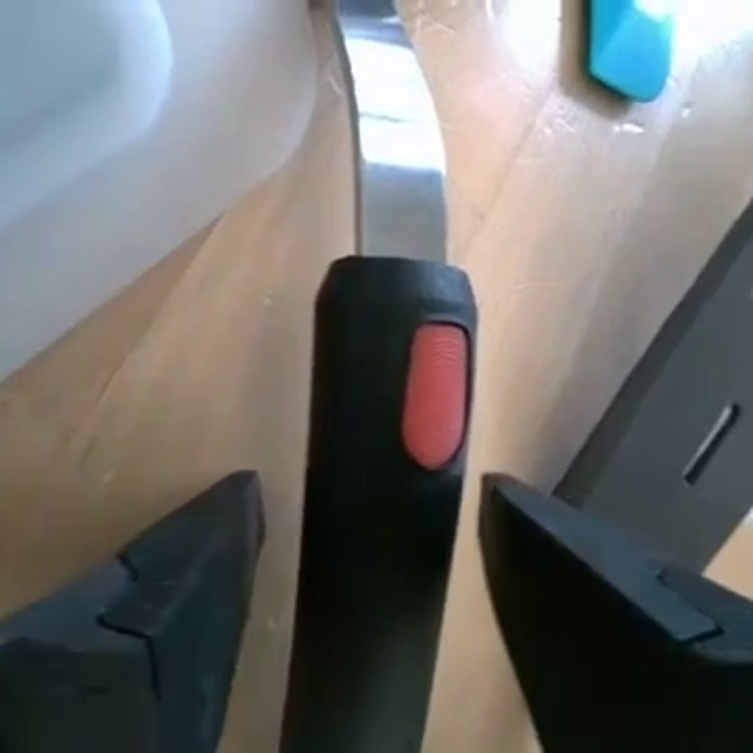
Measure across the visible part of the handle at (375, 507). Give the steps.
Physical span ≈ 2.0 cm
Endpoints: (305, 502), (457, 514)
Apparent span = sqrt((457 - 305)^2 + (514 - 502)^2) = 152 px
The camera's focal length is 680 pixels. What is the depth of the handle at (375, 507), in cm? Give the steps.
Distance from the camera = focal length * physical span / apparent span = 680 * 2.0 / 152 = 8.9 cm
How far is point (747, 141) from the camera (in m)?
0.20
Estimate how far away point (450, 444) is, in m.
0.09
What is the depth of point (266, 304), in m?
0.10
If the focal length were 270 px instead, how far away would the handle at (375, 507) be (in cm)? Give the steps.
Distance from the camera = focal length * physical span / apparent span = 270 * 2.0 / 152 = 3.6 cm
